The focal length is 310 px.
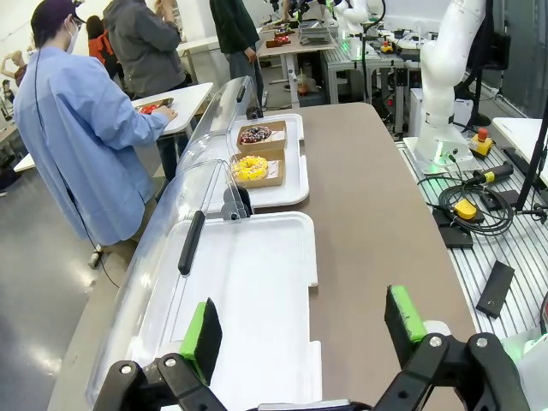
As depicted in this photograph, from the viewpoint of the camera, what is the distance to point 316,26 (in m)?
2.070

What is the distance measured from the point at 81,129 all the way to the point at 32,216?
9.056ft

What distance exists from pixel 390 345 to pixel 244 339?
22.0 cm

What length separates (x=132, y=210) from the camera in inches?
36.01

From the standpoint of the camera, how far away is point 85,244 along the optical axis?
210.6cm

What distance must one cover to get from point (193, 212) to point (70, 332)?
173.9cm

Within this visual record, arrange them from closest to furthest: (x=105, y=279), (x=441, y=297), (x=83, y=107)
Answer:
(x=441, y=297), (x=83, y=107), (x=105, y=279)

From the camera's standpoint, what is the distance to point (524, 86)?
242.4 cm

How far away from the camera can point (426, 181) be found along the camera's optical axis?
89.8 cm

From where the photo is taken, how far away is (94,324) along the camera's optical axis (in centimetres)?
153.9

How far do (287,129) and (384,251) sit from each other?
0.521m

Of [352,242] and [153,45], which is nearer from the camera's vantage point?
[352,242]

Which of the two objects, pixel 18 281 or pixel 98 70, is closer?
pixel 98 70

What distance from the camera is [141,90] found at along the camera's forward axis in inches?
63.35

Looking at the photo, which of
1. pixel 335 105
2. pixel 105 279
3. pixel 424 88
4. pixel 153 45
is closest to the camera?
pixel 424 88

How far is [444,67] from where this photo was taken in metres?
0.696

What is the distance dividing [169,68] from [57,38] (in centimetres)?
91.6

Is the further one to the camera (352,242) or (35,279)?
(35,279)

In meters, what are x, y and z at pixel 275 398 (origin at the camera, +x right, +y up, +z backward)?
(0.003, -0.255, -0.367)

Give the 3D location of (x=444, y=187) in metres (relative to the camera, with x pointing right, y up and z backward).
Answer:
(0.532, 0.071, -0.862)

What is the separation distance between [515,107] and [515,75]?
0.380 metres

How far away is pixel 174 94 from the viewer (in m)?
1.538

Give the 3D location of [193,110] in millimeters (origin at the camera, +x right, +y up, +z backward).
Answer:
(-353, 435, -1290)
